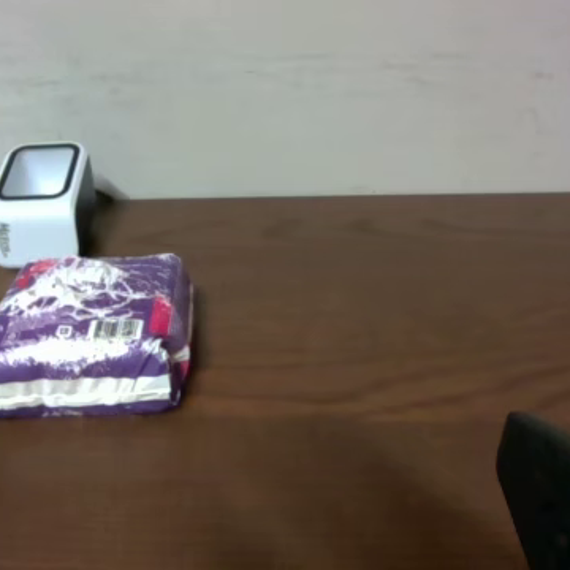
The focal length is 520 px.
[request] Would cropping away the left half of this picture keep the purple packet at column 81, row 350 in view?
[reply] no
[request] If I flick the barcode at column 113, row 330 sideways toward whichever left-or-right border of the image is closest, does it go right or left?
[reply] left
